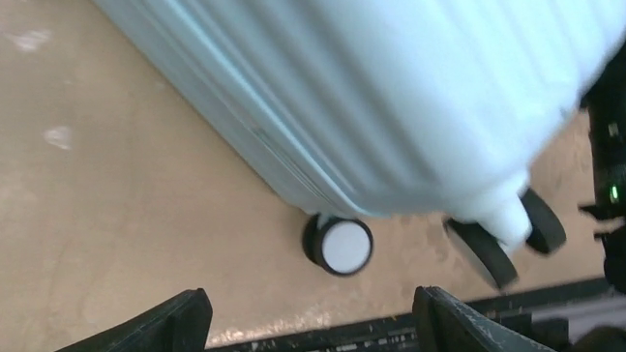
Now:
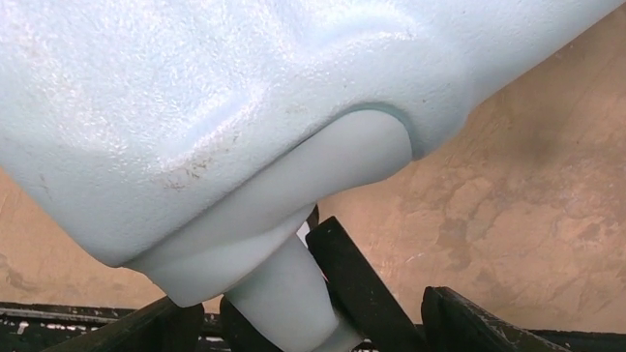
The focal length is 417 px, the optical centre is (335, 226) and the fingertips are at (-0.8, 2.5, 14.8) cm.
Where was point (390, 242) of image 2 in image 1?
[397, 249]
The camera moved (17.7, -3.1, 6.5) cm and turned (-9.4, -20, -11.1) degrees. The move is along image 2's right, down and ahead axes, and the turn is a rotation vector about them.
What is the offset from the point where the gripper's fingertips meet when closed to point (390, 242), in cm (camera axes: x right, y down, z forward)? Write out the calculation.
Match in image 1: (397, 249)
Lens distortion: small
Without the rotation = (397, 249) rotated by (9.4, 20, 11.1) degrees = (561, 207)
Shift in x = 561 - 390 = 171 px
Pixels from centre = 561 - 335 = 226 px
Depth = (focal length * move right - pixels from centre * move ahead) / shift = (417 * 17.7 - 226 * 6.5) / 171 = (7380.9 - 1469) / 171 = 5911.9 / 171 = 34.6 cm
Right of the camera = (x - centre x) * depth / focal length = (390 - 335) * 34.6 / 417 = 4.6 cm
Down from the camera = (y - centre y) * depth / focal length = (242 - 226) * 34.6 / 417 = 1.3 cm
From the fingertips = (right, down, depth) - fingertips = (4.6, 1.3, 34.6) - (-0.8, 2.5, 14.8) = (5.4, -1.2, 19.8) cm
If I closed now, would that point be between the fingertips? no
